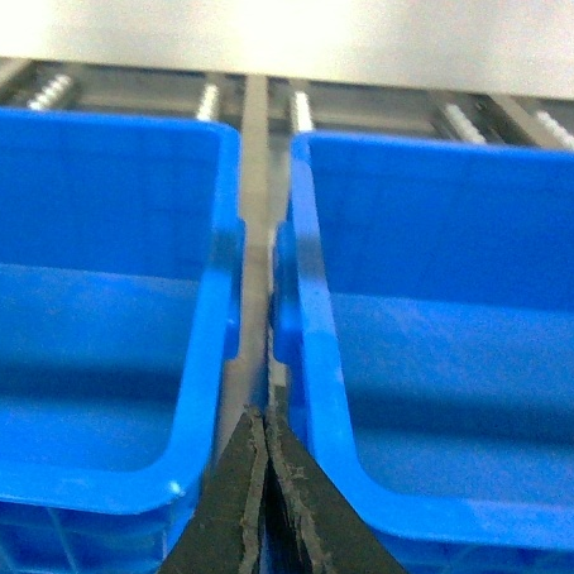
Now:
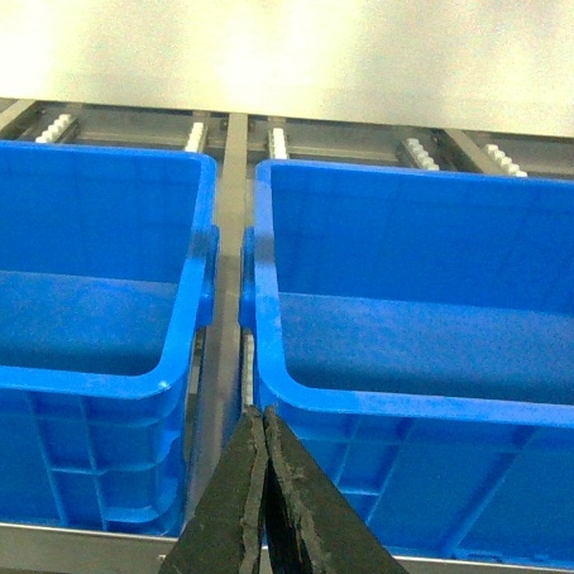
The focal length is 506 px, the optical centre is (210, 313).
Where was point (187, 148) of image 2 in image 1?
[200, 116]
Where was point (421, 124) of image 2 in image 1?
[462, 88]
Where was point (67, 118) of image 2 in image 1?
[66, 80]
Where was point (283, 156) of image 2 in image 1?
[308, 125]
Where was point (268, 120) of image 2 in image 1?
[289, 83]
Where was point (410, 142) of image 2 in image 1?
[449, 109]
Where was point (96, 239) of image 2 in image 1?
[92, 227]
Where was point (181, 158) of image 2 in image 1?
[196, 129]
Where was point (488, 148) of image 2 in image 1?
[539, 116]
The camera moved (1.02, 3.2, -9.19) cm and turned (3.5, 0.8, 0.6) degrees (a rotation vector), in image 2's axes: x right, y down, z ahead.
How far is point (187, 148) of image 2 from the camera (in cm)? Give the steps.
Same point in image 1: (200, 116)
Lens distortion: small
Without the rotation = (200, 116) rotated by (-3.5, -0.8, -0.6) degrees = (191, 151)
Parallax in x = 191 − 187 = 4 px, too small to triangulate
Depth ≈ 97.2 cm
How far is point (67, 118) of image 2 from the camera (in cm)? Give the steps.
Same point in image 1: (66, 80)
Lens distortion: small
Without the rotation = (66, 80) rotated by (-3.5, -0.8, -0.6) degrees = (60, 117)
Parallax in x = 60 − 67 = -7 px, too small to triangulate
Depth ≈ 107.5 cm
